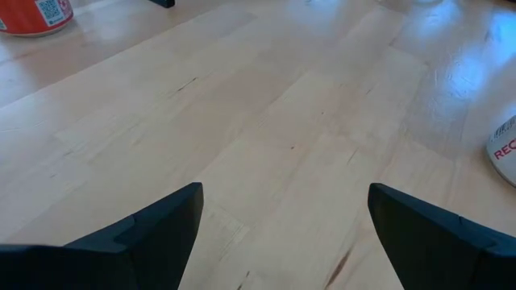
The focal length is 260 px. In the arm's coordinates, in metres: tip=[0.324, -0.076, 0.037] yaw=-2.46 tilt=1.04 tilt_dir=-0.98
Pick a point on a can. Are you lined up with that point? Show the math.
Can: pixel (31, 17)
Going straight down, the gripper lands at: (265, 235)
Gap right in the image ≈ -0.194 m
Gap up in the image ≈ 0.159 m
Image right, in the arm's axes = (cos(yaw), sin(yaw)) = (cos(-2.46), sin(-2.46)) = (-0.777, -0.630)
Image up, in the arm's axes = (-sin(yaw), cos(yaw)) = (0.630, -0.777)
Move = gap right × image right + gap up × image up = -0.194 × (-0.777, -0.630) + 0.159 × (0.630, -0.777) = (0.251, -0.001) m
Goal = tip + move = (0.324, -0.076) + (0.251, -0.001) = (0.575, -0.077) m
Length of the move = √(0.251² + (-0.001)²) = 0.251 m
Lined up (within 0.02 m)? 0.251 ≥ 0.02, so no
